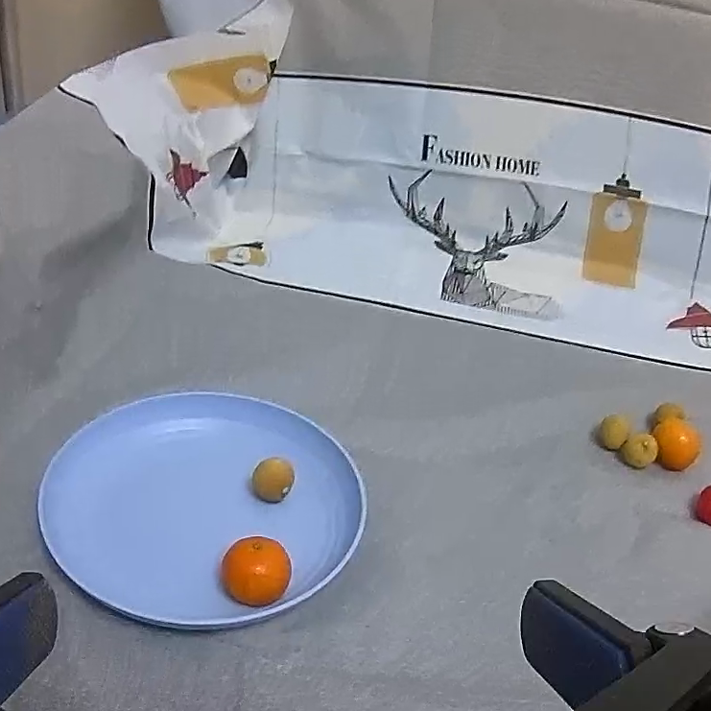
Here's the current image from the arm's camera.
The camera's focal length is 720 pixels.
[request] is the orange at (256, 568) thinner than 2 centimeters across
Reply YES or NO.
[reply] NO
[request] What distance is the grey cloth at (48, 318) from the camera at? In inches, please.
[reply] 20.5 inches
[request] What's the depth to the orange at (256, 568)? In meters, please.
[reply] 0.372 meters
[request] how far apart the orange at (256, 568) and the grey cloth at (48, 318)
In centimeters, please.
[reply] 27.1 centimeters
